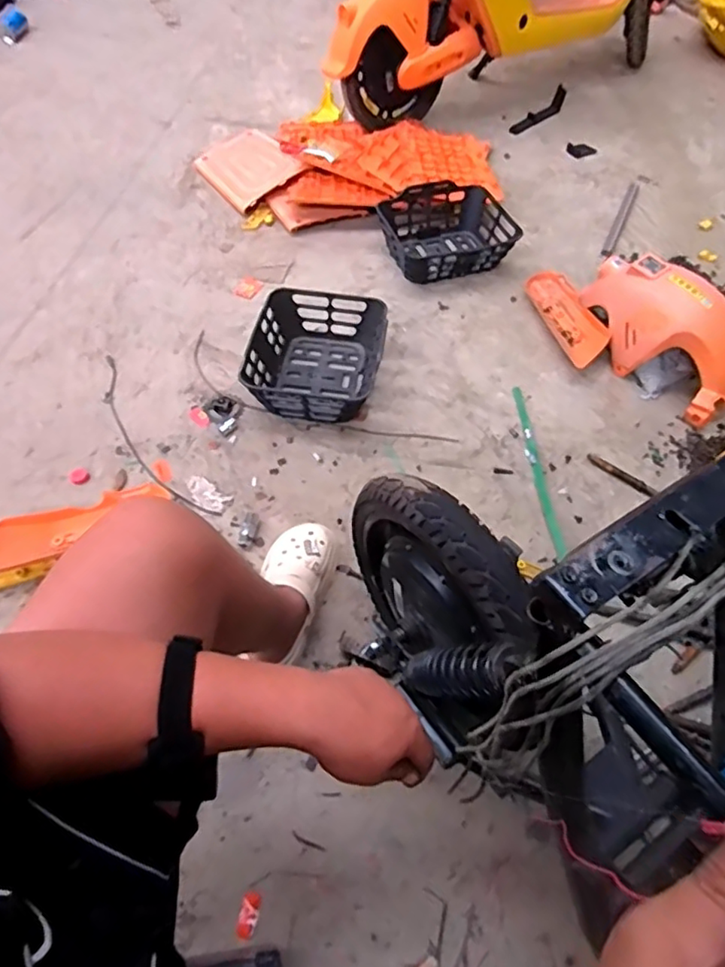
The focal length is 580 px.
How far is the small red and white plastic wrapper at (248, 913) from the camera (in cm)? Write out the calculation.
Endpoints: (254, 891), (242, 940)
Real span ~ 6.7 cm
Span in the image = sqrt((254 - 242)**2 + (940 - 891)**2) = 50 px
Depth = focal length * real span / span in the image = 580 * 6.7 / 50 = 77.7 cm
